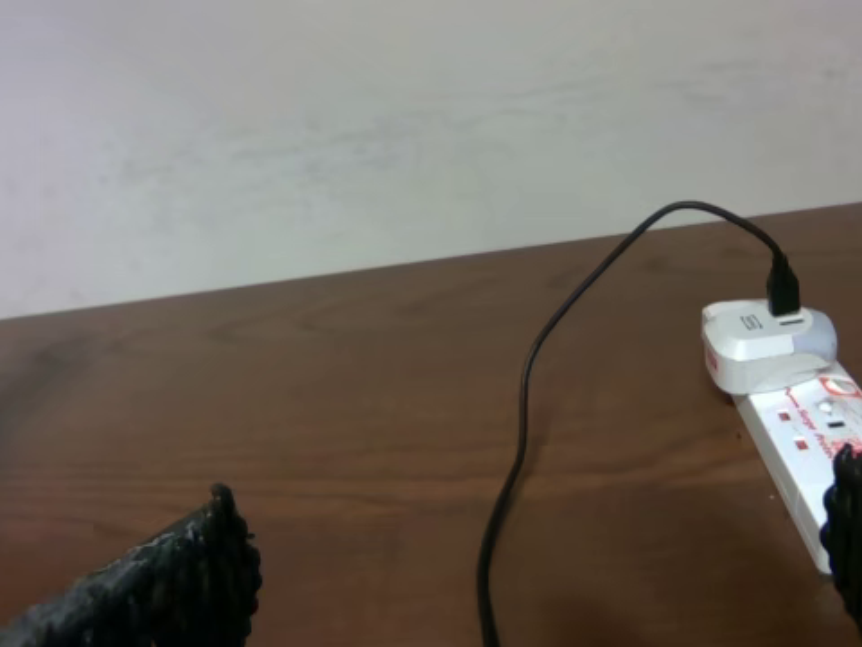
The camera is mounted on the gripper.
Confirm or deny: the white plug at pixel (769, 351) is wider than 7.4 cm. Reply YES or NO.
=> NO.
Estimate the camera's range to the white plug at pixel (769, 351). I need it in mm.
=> Estimated at 320 mm.
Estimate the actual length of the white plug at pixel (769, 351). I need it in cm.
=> 6.9 cm end to end.
